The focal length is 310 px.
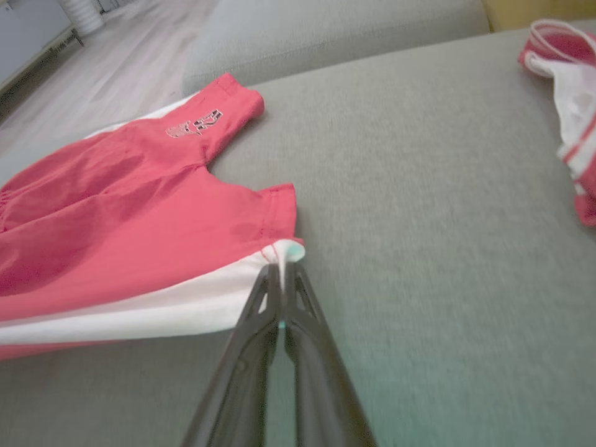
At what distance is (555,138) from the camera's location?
0.724ft

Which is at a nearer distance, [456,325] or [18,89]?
[456,325]

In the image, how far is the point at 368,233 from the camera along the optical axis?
0.659 feet

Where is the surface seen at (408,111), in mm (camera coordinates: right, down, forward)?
(93, -94, 272)

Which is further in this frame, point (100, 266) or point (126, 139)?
point (126, 139)

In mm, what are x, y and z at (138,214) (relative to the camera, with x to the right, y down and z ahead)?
(-131, -7, 244)

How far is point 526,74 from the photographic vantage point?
275 mm

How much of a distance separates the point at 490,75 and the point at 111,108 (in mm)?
1676

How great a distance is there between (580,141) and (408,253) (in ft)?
0.364

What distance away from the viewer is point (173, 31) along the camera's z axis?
207.0 cm

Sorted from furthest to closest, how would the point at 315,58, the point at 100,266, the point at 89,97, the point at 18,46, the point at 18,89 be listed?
the point at 18,89 → the point at 18,46 → the point at 89,97 → the point at 315,58 → the point at 100,266

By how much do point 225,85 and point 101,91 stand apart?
1768 mm

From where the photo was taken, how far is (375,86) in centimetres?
31.2

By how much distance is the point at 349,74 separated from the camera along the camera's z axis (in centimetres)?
34.5

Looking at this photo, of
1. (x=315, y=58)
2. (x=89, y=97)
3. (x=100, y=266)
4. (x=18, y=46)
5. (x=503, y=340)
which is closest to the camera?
(x=503, y=340)

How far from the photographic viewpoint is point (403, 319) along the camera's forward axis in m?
0.166

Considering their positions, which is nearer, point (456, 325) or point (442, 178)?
point (456, 325)

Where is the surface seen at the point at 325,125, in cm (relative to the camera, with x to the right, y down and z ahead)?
(2.4, -8.7, 28.3)

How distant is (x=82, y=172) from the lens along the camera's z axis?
287 mm

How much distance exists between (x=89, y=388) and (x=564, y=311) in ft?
0.911

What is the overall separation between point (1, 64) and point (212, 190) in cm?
263.7

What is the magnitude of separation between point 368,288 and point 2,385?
10.70 inches

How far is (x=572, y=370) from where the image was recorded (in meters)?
0.139
